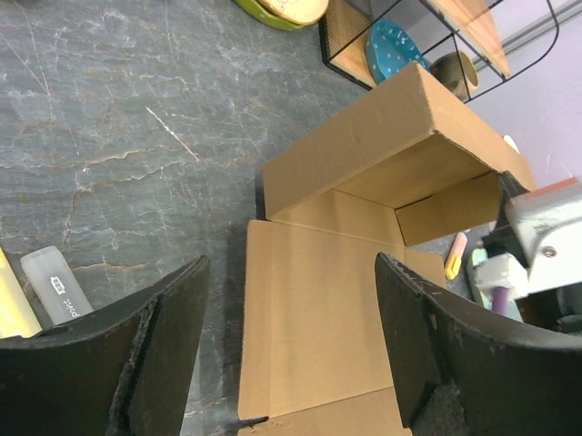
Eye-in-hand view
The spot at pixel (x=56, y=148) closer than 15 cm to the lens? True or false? false
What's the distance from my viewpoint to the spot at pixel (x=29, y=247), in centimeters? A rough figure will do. Along the camera's viewing axis, the spot at pixel (x=29, y=247) is 24 cm out.
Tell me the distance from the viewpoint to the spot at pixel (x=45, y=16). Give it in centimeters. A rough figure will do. The distance from the camera to the spot at pixel (x=45, y=16) is 29 cm.
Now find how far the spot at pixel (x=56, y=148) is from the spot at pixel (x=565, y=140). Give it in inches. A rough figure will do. Between the spot at pixel (x=565, y=140) and the spot at pixel (x=56, y=148), the distance is 35 in.
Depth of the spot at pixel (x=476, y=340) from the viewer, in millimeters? The spot at pixel (x=476, y=340) appears at a camera distance of 67 mm.
